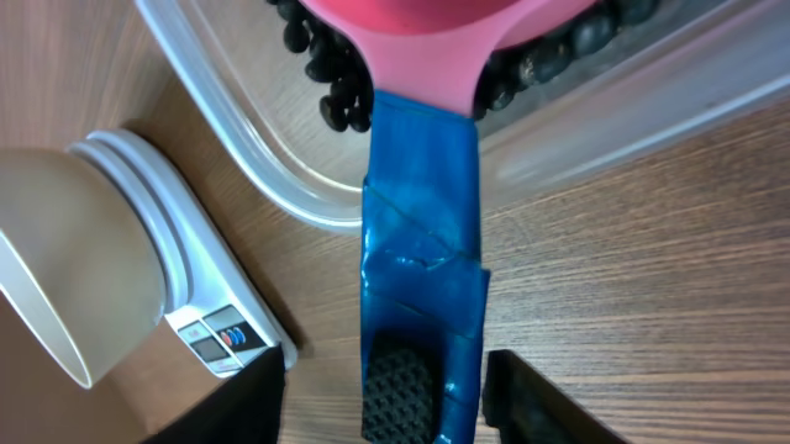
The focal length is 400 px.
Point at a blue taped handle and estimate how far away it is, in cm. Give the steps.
Position in the image: (424, 273)
Endpoints: (361, 265), (483, 269)
Apparent size = √((483 − 361)² + (269 − 265)²) = 122 px
True size ≈ 2.2 cm
Depth = focal length × true size / apparent size = 400 × 2.2 / 122 = 7.2 cm
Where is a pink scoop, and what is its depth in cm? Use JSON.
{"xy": [426, 41], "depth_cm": 6.0}
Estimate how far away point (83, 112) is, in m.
0.334
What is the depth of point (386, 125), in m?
0.066
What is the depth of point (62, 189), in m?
0.224
